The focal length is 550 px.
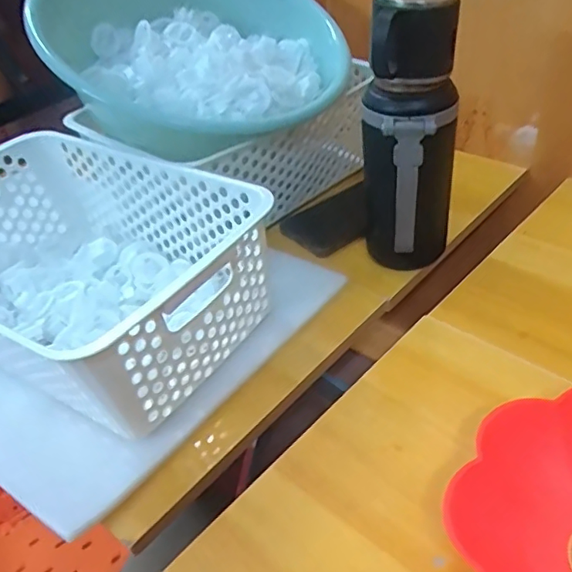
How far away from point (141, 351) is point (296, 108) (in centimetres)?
31.3

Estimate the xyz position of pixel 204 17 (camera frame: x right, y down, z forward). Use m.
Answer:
(-0.093, -0.313, 0.705)

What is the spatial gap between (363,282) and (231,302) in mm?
155

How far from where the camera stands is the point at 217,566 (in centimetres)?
34.0

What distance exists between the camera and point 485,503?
31.5 cm

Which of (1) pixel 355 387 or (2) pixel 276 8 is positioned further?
(2) pixel 276 8

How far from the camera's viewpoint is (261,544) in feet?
1.125

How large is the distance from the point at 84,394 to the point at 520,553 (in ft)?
0.997

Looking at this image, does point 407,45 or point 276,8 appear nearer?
point 407,45

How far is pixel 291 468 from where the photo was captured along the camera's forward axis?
1.251ft

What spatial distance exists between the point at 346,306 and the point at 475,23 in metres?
0.406

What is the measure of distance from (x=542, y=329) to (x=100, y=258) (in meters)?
0.414

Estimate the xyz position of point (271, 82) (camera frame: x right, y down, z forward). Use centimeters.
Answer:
(-1.3, -20.0, 58.3)

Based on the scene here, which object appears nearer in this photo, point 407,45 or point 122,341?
point 122,341

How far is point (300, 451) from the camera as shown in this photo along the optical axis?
393mm

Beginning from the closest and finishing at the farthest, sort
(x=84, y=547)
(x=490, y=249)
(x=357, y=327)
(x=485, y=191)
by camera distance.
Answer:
(x=357, y=327), (x=490, y=249), (x=485, y=191), (x=84, y=547)

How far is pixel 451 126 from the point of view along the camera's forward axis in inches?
18.62

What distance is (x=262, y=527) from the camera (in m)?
0.350

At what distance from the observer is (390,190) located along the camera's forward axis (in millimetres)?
491

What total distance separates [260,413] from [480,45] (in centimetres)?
52.5

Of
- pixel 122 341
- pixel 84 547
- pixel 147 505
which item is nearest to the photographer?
pixel 122 341

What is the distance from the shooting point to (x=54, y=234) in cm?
61.1

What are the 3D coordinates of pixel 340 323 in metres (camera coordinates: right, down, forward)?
(0.050, 0.034, 0.495)
